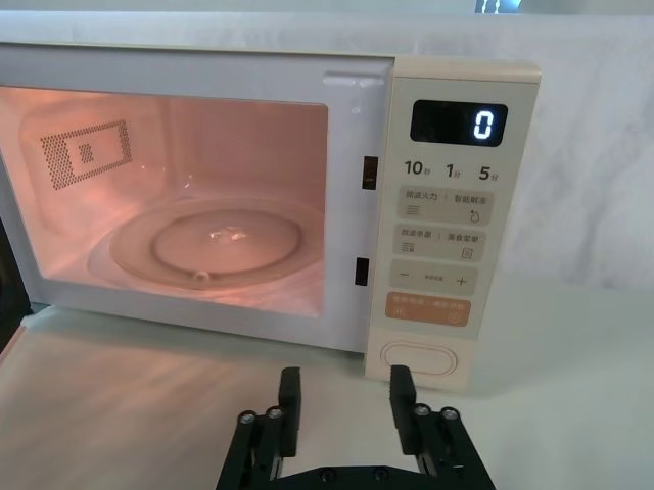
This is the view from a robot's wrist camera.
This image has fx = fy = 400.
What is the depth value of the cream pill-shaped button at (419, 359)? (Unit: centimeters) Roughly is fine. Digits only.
35

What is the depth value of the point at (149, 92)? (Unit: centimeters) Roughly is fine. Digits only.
29

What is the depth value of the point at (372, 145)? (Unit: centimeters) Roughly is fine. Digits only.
27

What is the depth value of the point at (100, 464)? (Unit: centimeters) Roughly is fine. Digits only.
29

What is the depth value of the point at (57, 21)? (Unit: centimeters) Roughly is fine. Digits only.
65

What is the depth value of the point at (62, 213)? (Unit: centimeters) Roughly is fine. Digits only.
40

